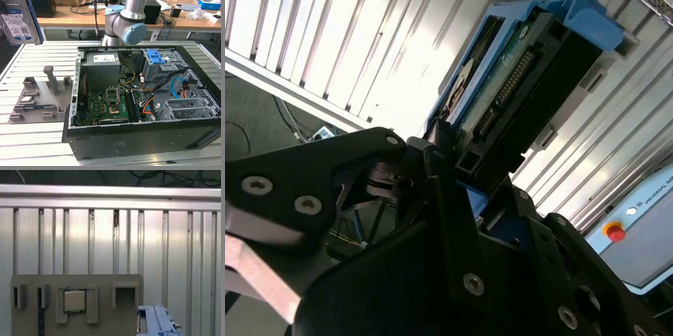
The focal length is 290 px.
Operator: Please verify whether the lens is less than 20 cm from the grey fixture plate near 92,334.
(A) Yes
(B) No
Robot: (B) No
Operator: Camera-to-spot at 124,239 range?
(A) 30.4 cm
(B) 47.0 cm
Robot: (B) 47.0 cm
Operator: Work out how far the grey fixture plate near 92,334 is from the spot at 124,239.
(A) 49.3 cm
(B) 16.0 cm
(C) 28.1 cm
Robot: (B) 16.0 cm
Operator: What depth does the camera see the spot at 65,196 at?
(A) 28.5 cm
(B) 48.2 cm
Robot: (B) 48.2 cm
